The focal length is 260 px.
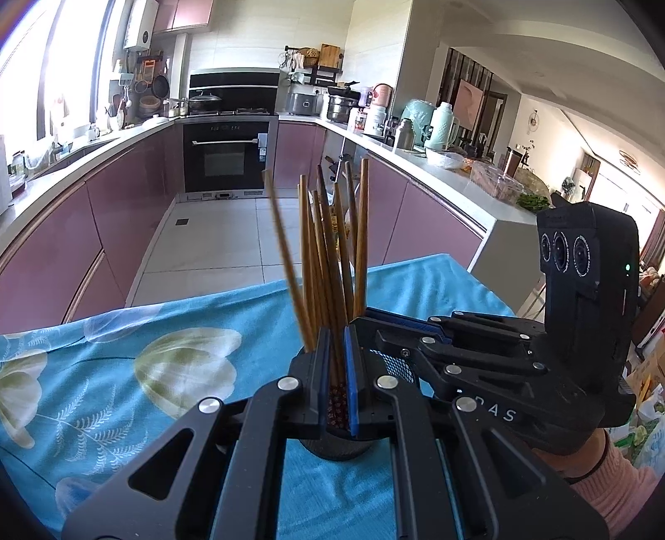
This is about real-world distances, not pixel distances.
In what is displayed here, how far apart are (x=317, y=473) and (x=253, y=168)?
2245 millimetres

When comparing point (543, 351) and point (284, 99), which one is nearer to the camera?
point (543, 351)

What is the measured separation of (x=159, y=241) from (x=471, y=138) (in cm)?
391.9

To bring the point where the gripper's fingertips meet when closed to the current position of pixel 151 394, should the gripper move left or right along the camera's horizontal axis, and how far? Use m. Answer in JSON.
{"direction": "left", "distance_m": 0.188}

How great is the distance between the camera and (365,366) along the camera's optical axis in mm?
94

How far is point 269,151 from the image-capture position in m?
1.975

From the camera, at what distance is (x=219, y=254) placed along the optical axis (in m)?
1.519

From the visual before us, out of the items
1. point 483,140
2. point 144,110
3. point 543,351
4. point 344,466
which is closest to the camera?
point 543,351

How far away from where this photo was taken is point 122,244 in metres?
0.927

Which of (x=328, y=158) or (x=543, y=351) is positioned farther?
(x=328, y=158)

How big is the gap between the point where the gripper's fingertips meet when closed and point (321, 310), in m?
0.037

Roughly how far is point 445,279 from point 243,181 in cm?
208.6

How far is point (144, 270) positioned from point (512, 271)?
1833mm

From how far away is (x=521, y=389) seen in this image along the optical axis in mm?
81

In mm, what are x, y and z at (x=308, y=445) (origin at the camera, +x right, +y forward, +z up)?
(-24, 187, -158)

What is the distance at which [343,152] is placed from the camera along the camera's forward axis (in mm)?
1543

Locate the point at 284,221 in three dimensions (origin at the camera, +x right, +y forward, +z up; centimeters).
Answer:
(-40.0, 196.8, 37.0)

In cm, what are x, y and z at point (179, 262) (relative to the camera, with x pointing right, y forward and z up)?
(-96.1, 137.3, 3.4)

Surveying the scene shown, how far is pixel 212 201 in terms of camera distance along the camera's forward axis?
2.060m

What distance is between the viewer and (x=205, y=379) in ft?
0.736

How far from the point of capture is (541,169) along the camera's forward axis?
10.130ft

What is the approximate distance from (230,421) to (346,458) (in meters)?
0.178

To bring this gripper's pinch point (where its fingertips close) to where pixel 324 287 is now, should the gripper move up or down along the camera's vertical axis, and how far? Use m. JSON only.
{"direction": "up", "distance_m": 0.022}

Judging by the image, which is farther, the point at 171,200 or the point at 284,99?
the point at 284,99

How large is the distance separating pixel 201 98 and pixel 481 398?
8.057ft

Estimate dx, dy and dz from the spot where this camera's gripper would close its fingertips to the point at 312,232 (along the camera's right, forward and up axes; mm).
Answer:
(-15, 39, 59)

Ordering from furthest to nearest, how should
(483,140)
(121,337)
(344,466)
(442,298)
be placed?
1. (483,140)
2. (442,298)
3. (121,337)
4. (344,466)
